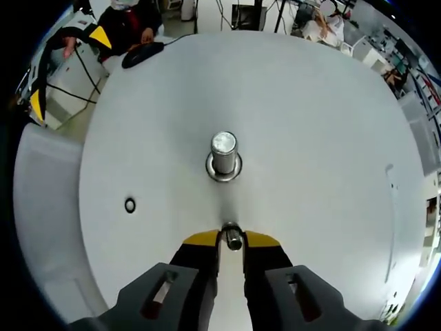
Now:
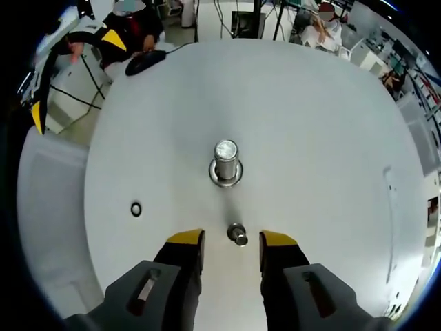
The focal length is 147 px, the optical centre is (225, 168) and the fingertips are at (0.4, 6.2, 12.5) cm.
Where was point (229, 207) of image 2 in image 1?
[227, 204]
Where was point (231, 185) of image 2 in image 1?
[229, 180]
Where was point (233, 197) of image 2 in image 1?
[231, 193]
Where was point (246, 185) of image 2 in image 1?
[244, 180]
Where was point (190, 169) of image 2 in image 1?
[186, 164]
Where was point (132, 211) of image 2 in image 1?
[126, 207]
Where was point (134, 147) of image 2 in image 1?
[129, 141]
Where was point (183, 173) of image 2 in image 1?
[179, 167]
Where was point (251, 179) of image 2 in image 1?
[249, 174]
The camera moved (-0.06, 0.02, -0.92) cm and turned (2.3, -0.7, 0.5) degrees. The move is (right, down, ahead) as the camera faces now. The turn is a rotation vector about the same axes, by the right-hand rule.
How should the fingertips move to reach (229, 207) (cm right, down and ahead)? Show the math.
Same point in image 1: (227, 204)
Lens distortion: small
With the camera's turn undone = (227, 204) rotated by (-2.3, 0.7, -0.5) degrees = (229, 210)
Shift in y = 210 - 207 = 3 px, too small to triangulate
Depth ~ 15.9 cm
Right of the camera ~ 0.4 cm
Down from the camera ~ 4.4 cm
Offset = (right, down, depth) - fingertips = (0.4, 4.4, 15.9) - (0.4, 6.2, 12.5) = (0.0, -1.8, 3.4) cm
Between the fingers? no
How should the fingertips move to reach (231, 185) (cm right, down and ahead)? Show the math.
Same point in image 1: (229, 180)
Lens distortion: small
With the camera's turn undone = (229, 180) rotated by (-2.3, 0.7, -0.5) degrees = (231, 186)
Shift in y = 186 - 185 = 1 px, too small to triangulate
Depth ~ 15.2 cm
Right of the camera = (x - centre x) * depth / focal length = (231 - 225) * 15.2 / 147 = 0.6 cm
Down from the camera = (y - centre y) * depth / focal length = (185 - 168) * 15.2 / 147 = 1.8 cm
Offset = (right, down, depth) - fingertips = (0.6, 1.8, 15.2) - (0.4, 6.2, 12.5) = (0.2, -4.4, 2.7) cm
Between the fingers? no
